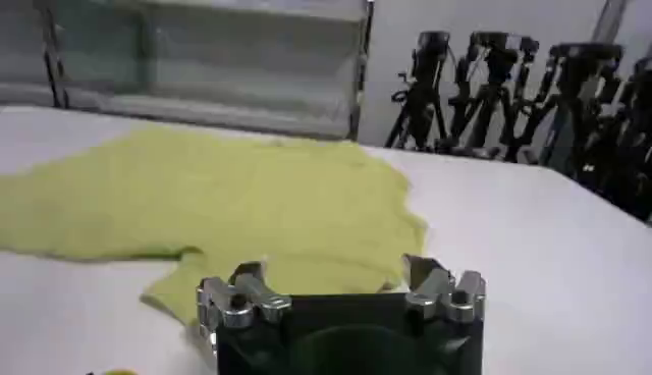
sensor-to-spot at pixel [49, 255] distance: 28.9 centimetres
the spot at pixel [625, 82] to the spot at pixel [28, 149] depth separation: 105.1 centimetres
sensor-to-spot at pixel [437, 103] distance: 125.8 centimetres
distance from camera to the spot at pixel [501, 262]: 35.5 centimetres
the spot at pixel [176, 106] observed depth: 118.9 centimetres
